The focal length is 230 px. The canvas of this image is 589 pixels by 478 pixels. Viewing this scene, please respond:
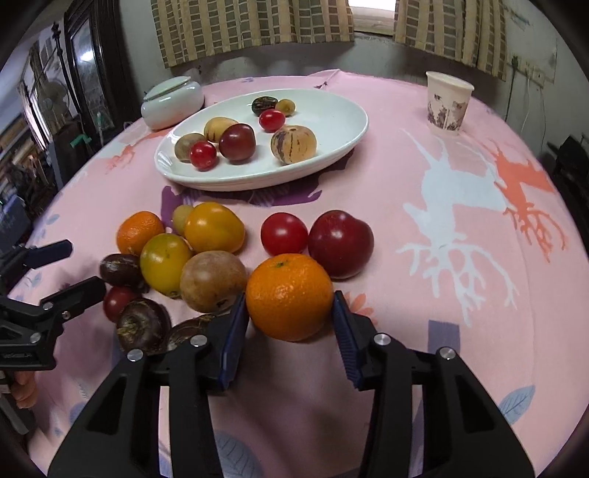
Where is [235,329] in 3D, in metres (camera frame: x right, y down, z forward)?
(-0.023, 0.037, 0.086)

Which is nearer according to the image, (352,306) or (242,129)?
(352,306)

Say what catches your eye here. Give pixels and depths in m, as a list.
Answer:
- dark plum (341,243): 0.123 m
- red tomato (284,234): 0.139 m
- mandarin (290,296): 0.098 m
- white plate (346,110): 0.251 m

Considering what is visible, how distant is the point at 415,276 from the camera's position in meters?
0.13

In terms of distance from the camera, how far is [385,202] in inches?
6.91

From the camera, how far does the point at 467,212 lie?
0.15 meters

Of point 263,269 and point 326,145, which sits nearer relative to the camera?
point 263,269

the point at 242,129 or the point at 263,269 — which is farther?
the point at 242,129

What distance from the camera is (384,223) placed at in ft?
0.54

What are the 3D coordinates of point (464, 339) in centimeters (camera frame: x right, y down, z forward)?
(10.7, 6.2, 10.0)

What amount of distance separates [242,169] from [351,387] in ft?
0.68

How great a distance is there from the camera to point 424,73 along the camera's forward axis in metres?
0.61

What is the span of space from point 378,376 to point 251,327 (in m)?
0.08

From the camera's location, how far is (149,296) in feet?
0.47

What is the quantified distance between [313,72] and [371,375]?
3.456 feet

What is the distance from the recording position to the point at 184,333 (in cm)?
10.2

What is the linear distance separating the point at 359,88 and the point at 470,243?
0.36 m

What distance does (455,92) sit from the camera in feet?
0.60
